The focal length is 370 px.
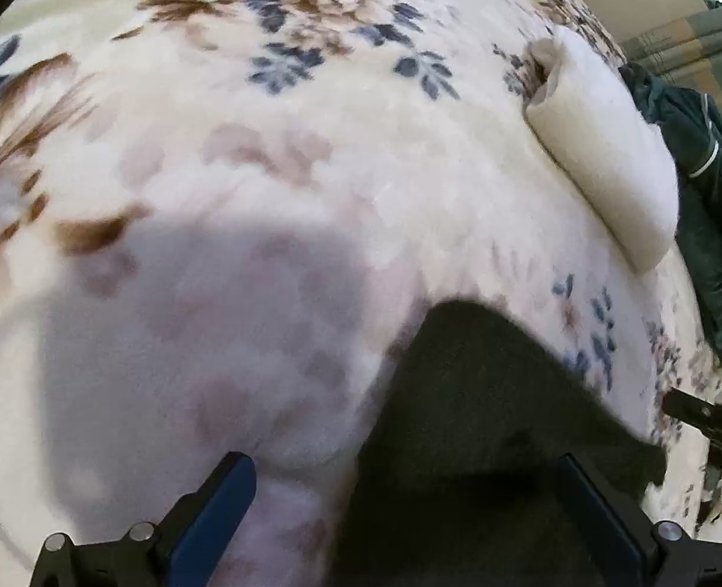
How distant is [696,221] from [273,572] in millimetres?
764

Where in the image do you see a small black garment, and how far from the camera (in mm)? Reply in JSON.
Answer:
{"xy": [479, 419], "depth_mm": 138}

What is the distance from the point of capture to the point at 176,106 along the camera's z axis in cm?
11.4

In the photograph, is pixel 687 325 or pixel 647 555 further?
pixel 687 325

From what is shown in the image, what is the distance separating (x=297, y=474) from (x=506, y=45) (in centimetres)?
39.3

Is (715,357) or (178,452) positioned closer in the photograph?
(178,452)

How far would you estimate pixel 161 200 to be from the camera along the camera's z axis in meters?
0.105

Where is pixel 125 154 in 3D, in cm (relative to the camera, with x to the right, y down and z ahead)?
(-8.3, -5.1, 10.1)

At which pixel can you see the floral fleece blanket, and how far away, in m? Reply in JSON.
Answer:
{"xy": [296, 170], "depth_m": 0.133}

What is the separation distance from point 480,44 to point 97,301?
1.063 feet

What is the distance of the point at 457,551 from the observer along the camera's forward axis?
11.7 centimetres

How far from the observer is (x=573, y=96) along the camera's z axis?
229mm

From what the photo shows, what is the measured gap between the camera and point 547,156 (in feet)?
0.848

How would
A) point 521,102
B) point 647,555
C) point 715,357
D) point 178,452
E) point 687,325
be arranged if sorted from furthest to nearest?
point 715,357, point 687,325, point 521,102, point 178,452, point 647,555

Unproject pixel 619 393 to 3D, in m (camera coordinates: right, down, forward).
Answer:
(0.222, 0.080, 0.246)

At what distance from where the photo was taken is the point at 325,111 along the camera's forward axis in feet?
0.482

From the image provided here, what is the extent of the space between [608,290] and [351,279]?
0.252 meters

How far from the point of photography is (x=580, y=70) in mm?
231

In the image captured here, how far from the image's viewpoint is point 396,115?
16.9 cm
